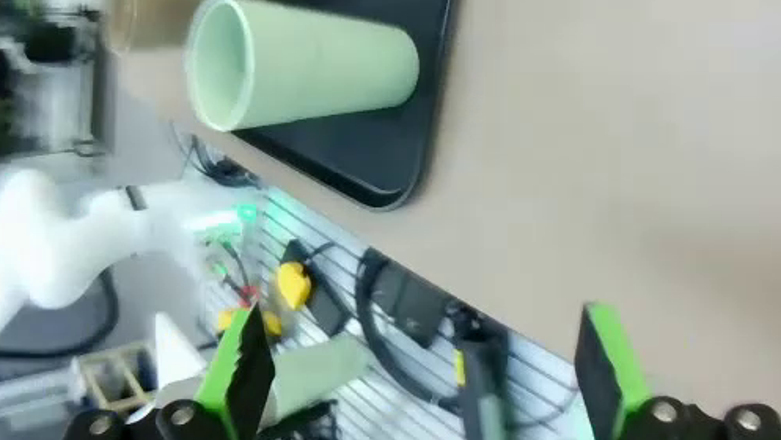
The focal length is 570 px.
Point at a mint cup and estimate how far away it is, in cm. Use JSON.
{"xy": [266, 62], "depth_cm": 32.8}
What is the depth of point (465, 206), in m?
0.430
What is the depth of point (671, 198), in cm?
32.0
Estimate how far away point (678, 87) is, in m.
0.311
